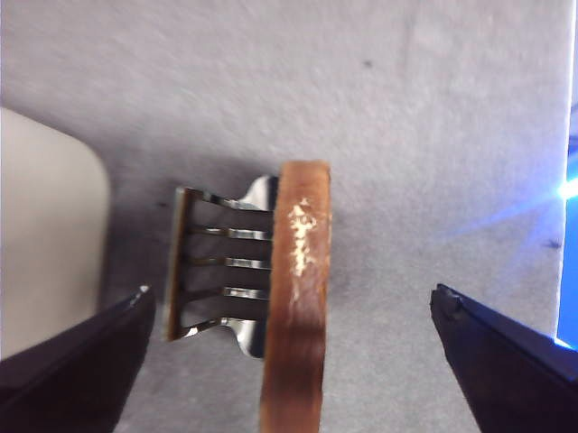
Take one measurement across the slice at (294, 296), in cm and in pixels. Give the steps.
Actual size: about 1.7 cm
Edge pixels: (270, 295), (325, 298)
Size in the image = sqrt((325 - 270)^2 + (298 - 295)^2) = 55 px
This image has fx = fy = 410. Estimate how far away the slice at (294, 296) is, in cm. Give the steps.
Depth = focal length * actual size / size in the image = 410 * 1.7 / 55 = 12.7 cm
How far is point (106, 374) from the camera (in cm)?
8.1
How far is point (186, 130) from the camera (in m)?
0.283
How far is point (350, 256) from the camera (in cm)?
26.4
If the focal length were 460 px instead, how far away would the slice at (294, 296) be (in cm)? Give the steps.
Depth = focal length * actual size / size in the image = 460 * 1.7 / 55 = 14.2 cm
